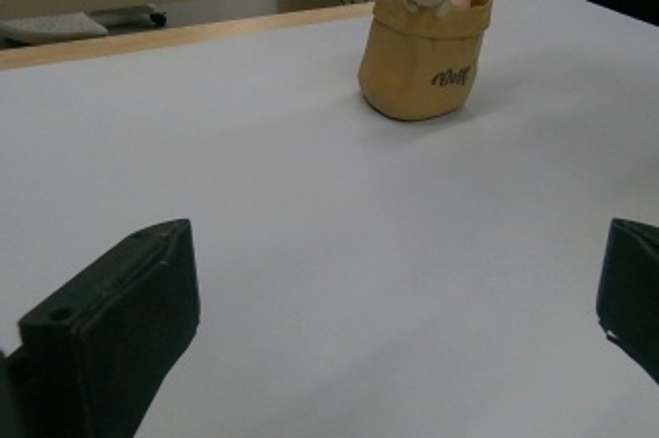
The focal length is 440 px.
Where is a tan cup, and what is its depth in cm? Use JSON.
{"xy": [418, 63], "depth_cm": 28.4}
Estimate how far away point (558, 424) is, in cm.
15.8
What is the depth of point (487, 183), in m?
0.27
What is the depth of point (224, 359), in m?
0.17
